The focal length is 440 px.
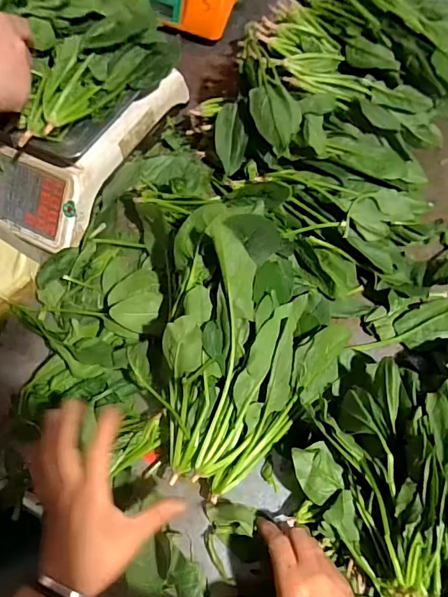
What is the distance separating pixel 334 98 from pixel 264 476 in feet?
1.541

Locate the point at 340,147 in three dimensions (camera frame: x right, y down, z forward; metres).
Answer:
(0.155, -0.194, 0.599)

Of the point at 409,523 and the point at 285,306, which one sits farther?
the point at 285,306

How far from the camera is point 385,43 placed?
59.5cm

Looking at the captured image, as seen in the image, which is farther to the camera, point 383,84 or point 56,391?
point 383,84

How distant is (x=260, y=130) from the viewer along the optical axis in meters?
0.573

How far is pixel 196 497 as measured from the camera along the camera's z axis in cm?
43.1

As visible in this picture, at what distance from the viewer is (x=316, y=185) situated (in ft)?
1.881

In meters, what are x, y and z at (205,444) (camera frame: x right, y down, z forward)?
(-0.018, 0.144, 0.415)

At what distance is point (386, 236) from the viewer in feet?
1.848

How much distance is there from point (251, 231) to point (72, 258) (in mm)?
231

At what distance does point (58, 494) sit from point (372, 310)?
0.404m

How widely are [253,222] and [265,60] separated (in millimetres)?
225

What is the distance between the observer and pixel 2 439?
0.459 metres

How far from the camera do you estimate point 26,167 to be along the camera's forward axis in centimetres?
55.8

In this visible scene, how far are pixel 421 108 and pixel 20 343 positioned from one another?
0.590m

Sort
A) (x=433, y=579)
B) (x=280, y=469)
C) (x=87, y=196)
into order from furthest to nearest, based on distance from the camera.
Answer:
(x=87, y=196), (x=280, y=469), (x=433, y=579)

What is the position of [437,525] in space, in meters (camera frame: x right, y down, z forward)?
(0.189, 0.201, 0.358)

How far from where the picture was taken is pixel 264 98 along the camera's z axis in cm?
56.7

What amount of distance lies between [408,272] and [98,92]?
1.427ft

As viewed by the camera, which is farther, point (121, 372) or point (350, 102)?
point (350, 102)

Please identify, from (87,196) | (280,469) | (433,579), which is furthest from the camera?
(87,196)

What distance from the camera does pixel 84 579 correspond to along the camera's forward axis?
32.4cm
